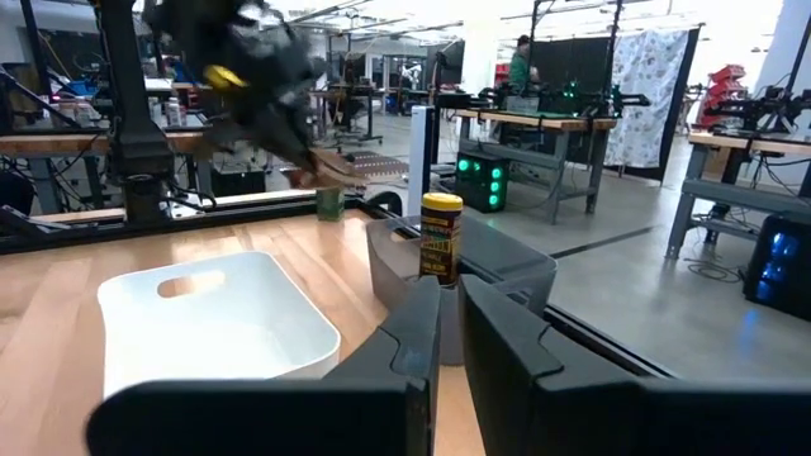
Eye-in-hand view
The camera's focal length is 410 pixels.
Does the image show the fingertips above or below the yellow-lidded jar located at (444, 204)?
below
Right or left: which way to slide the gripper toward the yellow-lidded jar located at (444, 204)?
right
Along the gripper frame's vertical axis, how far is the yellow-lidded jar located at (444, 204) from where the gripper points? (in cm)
down 9.3 cm
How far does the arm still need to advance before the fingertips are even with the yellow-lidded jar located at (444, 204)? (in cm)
38.1 cm
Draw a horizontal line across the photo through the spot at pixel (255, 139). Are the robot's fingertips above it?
no
